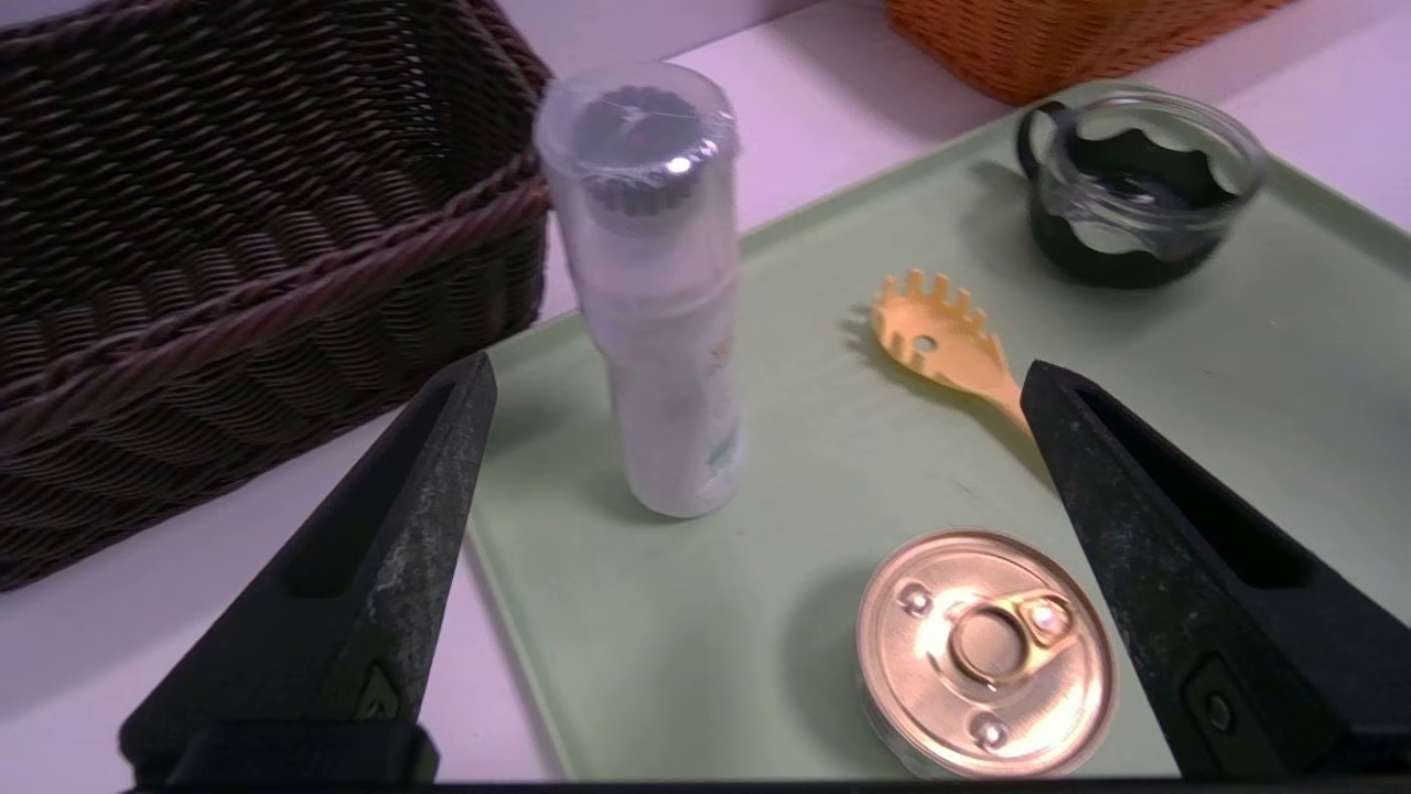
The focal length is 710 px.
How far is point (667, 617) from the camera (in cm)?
23.5
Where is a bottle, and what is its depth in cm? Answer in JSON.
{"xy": [657, 299], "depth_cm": 15.7}
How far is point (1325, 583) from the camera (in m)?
0.075
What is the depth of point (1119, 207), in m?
0.261
